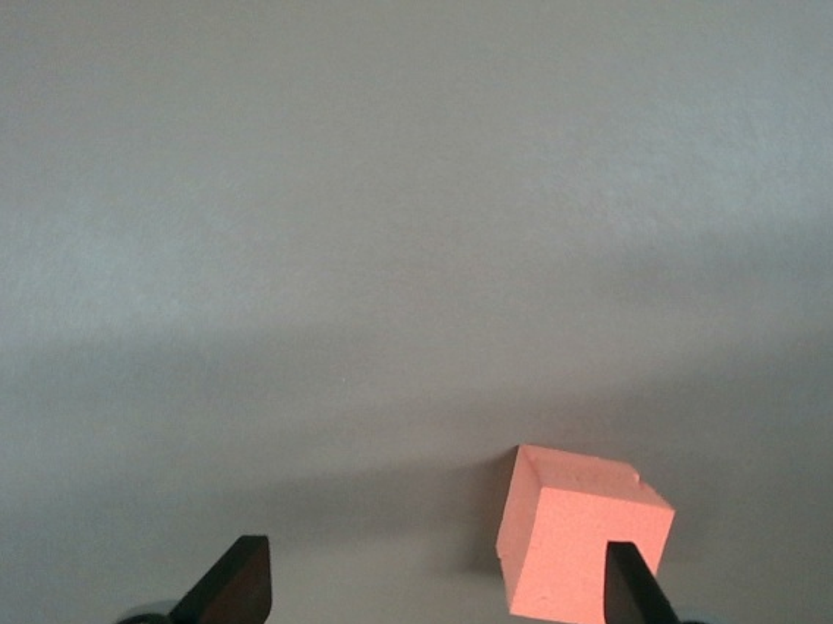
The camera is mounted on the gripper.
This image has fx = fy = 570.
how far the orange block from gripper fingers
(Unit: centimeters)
8.8
